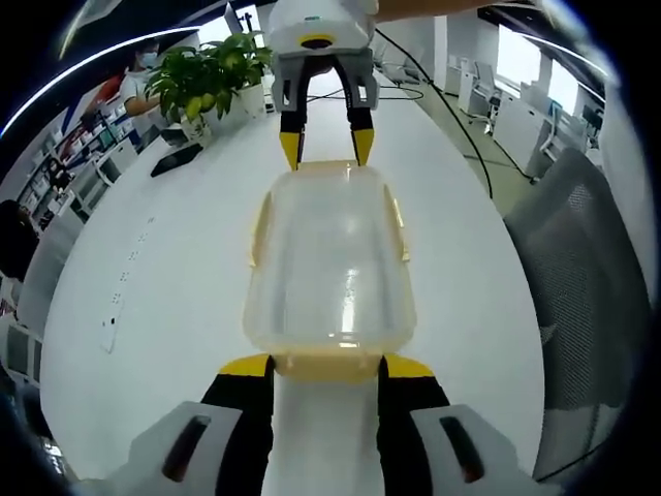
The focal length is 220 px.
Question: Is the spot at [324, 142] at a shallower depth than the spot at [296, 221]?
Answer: no

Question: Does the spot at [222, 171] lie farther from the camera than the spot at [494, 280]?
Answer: yes

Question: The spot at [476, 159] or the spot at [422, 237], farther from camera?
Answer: spot at [476, 159]

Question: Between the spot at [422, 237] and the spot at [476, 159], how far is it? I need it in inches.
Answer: 92.5

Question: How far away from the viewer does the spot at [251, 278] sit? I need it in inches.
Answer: 8.9

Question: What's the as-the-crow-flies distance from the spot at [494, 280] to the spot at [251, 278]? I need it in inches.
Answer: 10.8

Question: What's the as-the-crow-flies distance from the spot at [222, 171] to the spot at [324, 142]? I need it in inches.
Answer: 8.1

